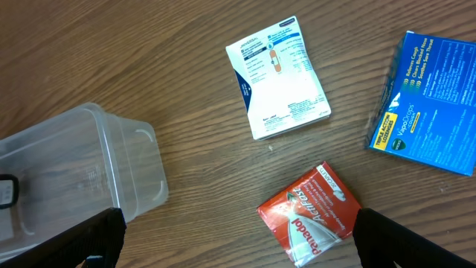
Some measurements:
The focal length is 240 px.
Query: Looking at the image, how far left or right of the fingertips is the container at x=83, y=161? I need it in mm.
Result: 234 mm left
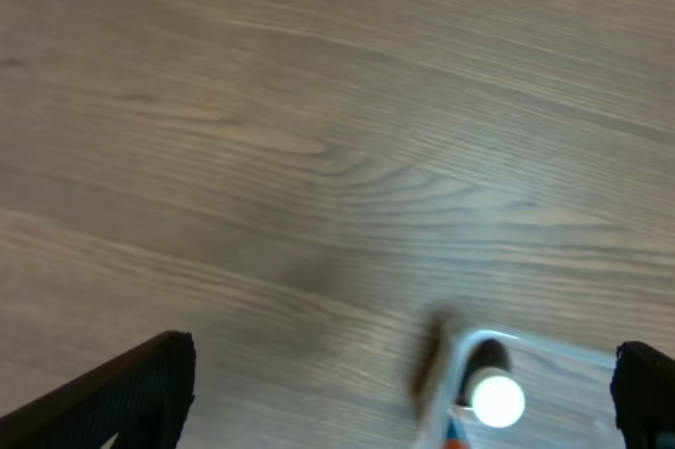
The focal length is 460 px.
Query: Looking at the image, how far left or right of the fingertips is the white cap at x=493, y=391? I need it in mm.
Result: 54 mm right
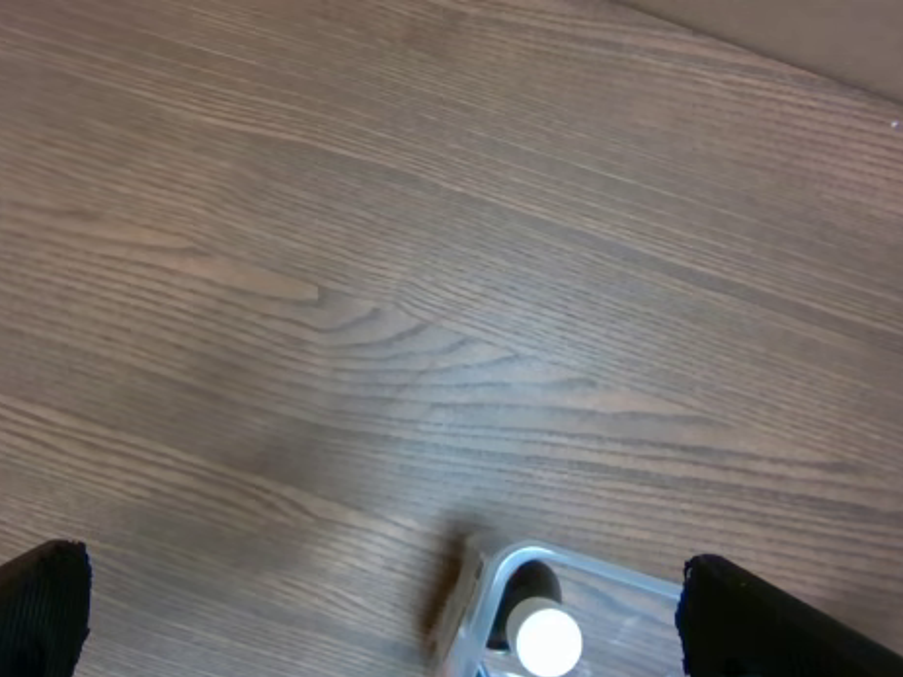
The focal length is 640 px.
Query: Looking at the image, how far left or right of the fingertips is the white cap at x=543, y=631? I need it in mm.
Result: 71 mm right
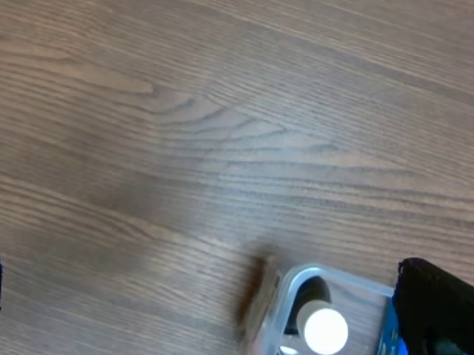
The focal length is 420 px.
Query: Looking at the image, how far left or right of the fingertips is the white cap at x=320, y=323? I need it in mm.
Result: 82 mm right
